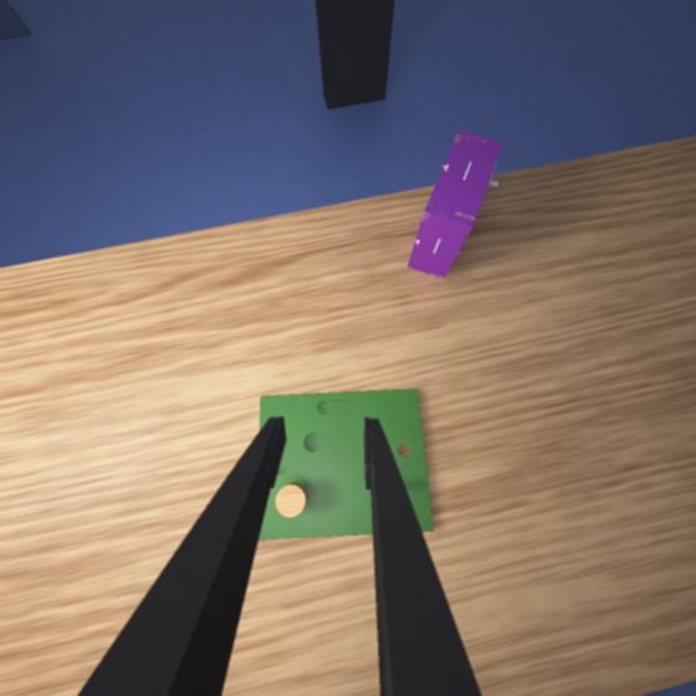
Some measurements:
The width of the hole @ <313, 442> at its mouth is 2.5 cm.
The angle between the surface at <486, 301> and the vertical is 90 deg.
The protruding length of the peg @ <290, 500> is 2.8 cm.
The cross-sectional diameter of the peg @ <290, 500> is 3.4 cm.
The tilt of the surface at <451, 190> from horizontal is 0 deg.
